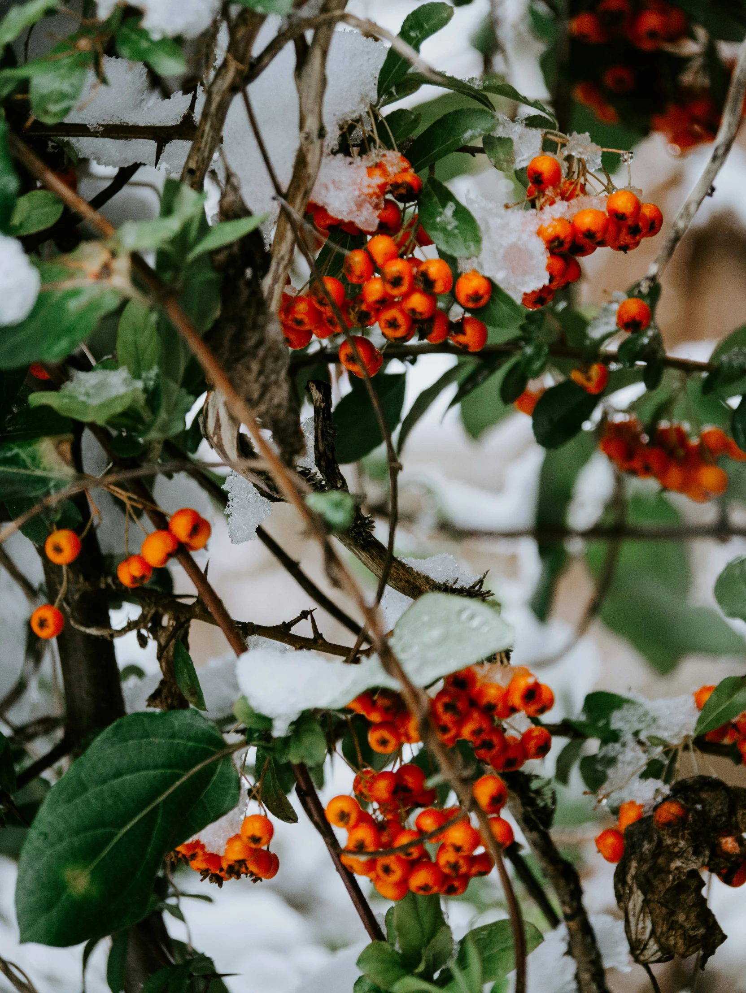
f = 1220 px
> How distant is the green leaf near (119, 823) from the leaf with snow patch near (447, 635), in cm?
7.7 centimetres
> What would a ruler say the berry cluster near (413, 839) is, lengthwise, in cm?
3.8 centimetres
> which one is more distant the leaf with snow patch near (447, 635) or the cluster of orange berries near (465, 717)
the cluster of orange berries
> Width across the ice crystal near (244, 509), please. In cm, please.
1.0 centimetres
